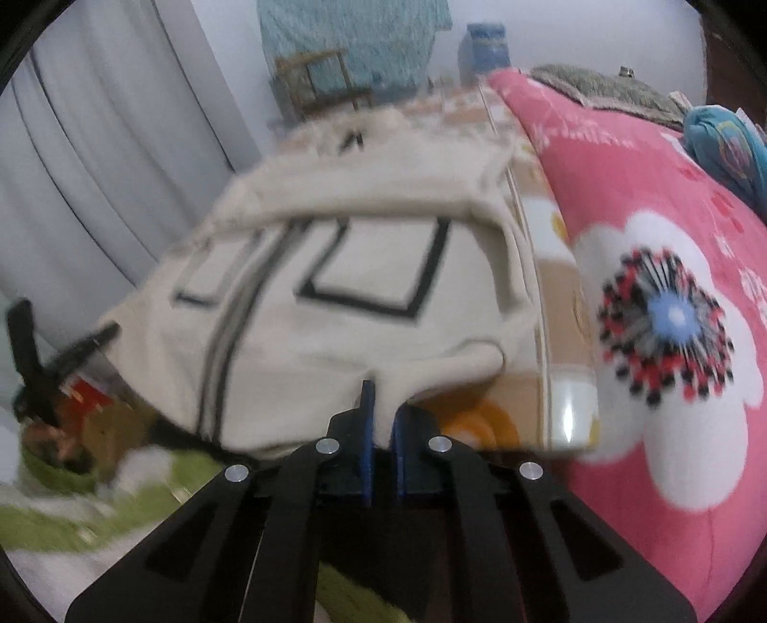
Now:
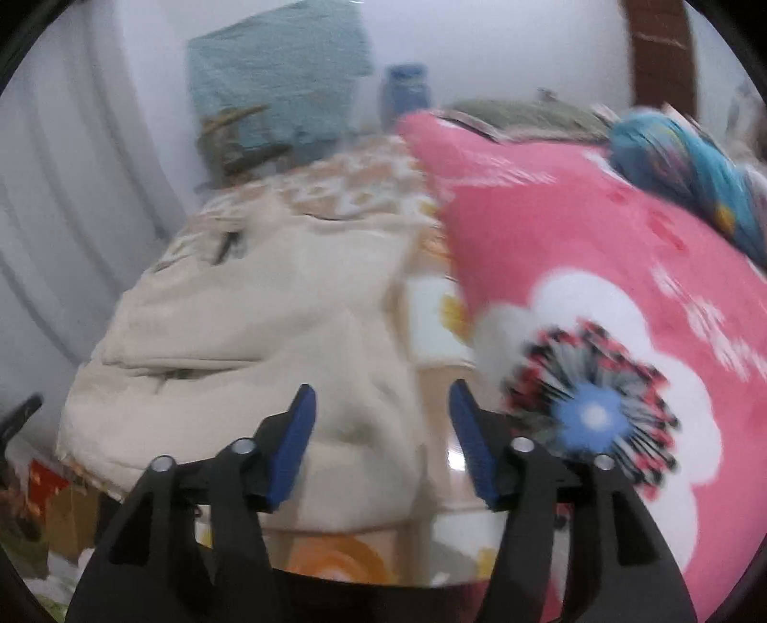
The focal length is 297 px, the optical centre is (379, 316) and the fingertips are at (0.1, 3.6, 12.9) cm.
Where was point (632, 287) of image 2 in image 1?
[700, 241]
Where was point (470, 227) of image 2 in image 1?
[567, 167]
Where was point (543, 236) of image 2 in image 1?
[631, 185]
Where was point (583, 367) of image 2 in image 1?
[667, 280]
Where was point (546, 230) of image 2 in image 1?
[633, 180]
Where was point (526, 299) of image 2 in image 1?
[622, 224]
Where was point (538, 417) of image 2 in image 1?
[635, 309]
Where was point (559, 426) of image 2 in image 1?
[651, 315]
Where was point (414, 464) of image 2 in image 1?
[537, 332]
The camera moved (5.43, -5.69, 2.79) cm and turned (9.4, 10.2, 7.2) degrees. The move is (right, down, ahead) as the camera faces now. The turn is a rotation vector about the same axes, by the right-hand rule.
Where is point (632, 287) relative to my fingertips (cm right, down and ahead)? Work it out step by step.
In image 1: (700, 241)
Lens distortion: too large to triangulate
Estimated depth: about 17.8 cm
Right of the camera: about 21.1 cm
Down from the camera: about -2.4 cm
Offset = (right, down, depth) - fingertips = (21.1, -2.4, 17.8) - (0.1, 3.6, 12.9) = (21.0, -6.0, 4.9) cm
Between the fingers? no
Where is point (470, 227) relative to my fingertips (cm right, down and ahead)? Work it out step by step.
In image 1: (567, 167)
Lens distortion: too large to triangulate
Estimated depth: about 29.3 cm
Right of the camera: about 9.6 cm
Down from the camera: about -9.4 cm
Offset = (right, down, depth) - fingertips = (9.6, -9.4, 29.3) - (0.1, 3.6, 12.9) = (9.5, -13.0, 16.4) cm
Between the fingers? no
